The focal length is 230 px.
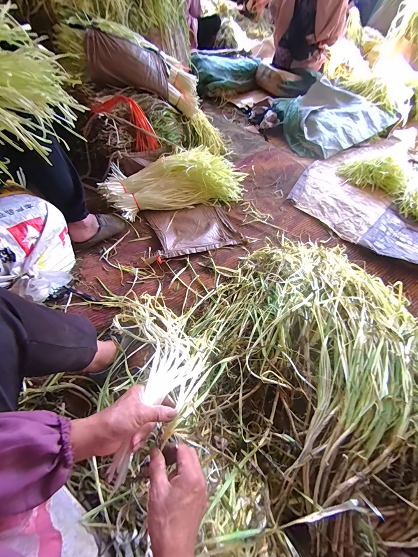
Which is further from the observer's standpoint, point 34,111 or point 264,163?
point 264,163

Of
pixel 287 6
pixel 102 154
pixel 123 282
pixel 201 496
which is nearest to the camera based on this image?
pixel 201 496

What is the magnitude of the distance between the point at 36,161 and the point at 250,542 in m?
1.068

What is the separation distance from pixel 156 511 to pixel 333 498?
1.252 ft

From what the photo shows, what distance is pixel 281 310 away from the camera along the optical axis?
2.058 ft

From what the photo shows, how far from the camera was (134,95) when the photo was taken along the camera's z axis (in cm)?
103.3

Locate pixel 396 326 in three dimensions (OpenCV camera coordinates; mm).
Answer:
(559, 143, 680)

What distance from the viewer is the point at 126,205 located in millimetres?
936

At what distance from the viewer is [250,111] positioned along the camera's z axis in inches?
67.41

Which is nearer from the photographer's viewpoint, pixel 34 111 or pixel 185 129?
pixel 34 111

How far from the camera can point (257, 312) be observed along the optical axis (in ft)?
2.234

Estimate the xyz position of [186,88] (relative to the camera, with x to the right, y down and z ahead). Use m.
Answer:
(-0.121, -1.009, 1.208)

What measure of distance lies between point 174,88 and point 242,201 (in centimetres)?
62.0

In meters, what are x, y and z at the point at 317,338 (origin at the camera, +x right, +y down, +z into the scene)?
(0.294, 0.163, 0.616)

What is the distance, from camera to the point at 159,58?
1069mm

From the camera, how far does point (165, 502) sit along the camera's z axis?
0.264m

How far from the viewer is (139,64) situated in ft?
3.256

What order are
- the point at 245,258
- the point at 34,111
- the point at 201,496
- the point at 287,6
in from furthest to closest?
the point at 287,6 → the point at 245,258 → the point at 34,111 → the point at 201,496

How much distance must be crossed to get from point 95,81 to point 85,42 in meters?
0.127

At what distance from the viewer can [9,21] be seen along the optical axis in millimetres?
563

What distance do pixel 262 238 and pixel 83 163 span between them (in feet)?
3.128

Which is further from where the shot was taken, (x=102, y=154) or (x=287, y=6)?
(x=287, y=6)

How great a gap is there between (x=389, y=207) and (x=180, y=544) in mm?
1478
